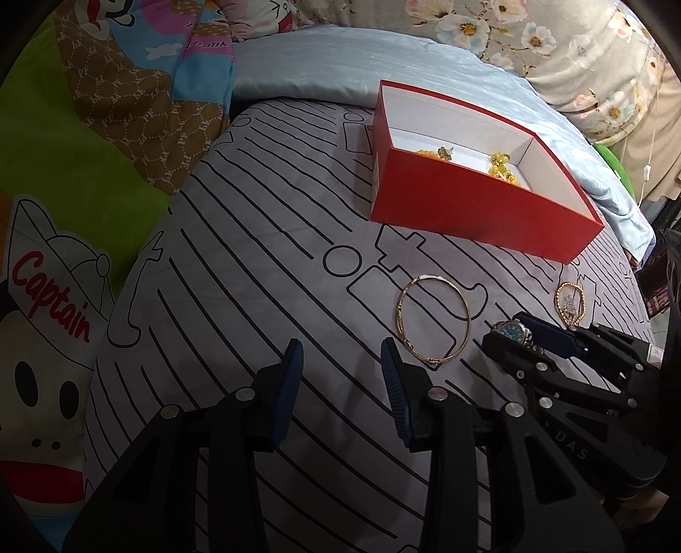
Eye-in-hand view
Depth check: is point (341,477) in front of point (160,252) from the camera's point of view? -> yes
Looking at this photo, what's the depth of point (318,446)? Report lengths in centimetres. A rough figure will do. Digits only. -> 11
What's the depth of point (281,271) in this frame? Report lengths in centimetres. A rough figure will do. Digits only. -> 16
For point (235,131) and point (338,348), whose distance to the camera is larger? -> point (235,131)
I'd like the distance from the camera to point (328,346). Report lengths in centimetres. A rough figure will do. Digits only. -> 14
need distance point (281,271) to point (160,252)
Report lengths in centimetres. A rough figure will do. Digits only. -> 9
